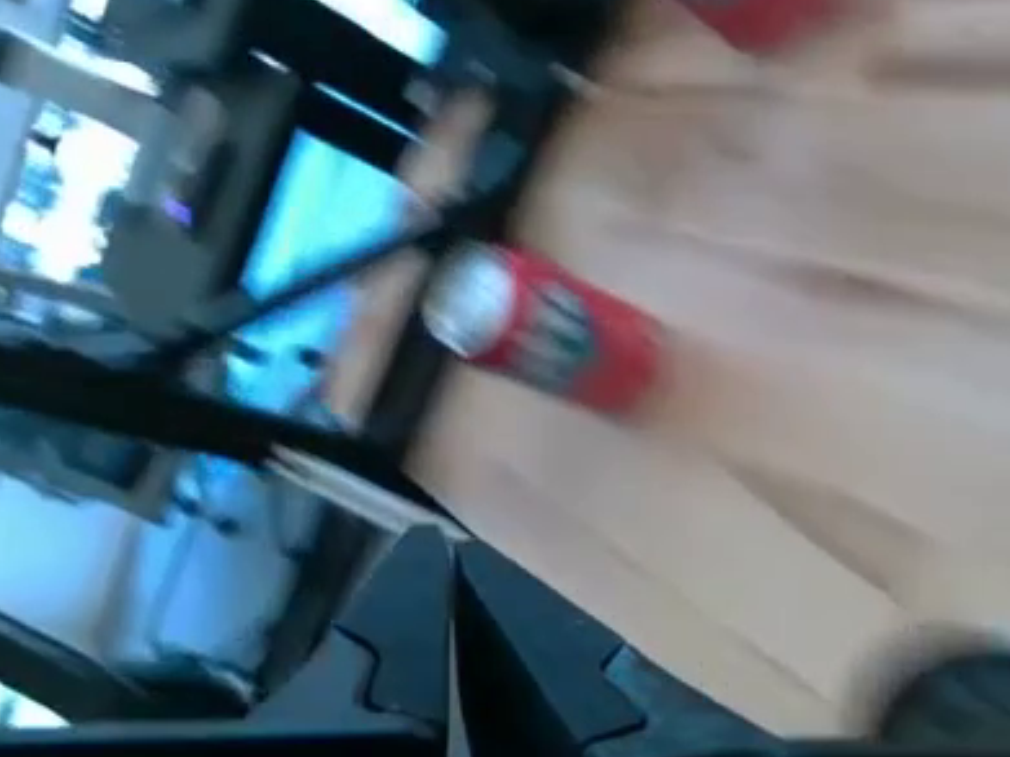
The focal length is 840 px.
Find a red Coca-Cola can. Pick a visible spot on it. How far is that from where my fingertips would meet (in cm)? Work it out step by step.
Where the fingertips would meet: pixel (469, 565), depth: about 10.9 cm
Red Coca-Cola can: pixel (517, 316), depth: about 41.4 cm
Ahead = object depth - fingertip depth = 41.4 - 10.9 = 30.5 cm
Right of the fingertips: about 5.3 cm
Down from the fingertips: about -7.1 cm
Distance = sqrt(ahead^2 + right^2 + down^2) = sqrt(30.5^2 + 5.3^2 + (-7.1)^2) = 31.8 cm
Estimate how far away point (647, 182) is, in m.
0.517
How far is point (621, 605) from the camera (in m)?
0.459
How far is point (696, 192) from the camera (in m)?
0.483
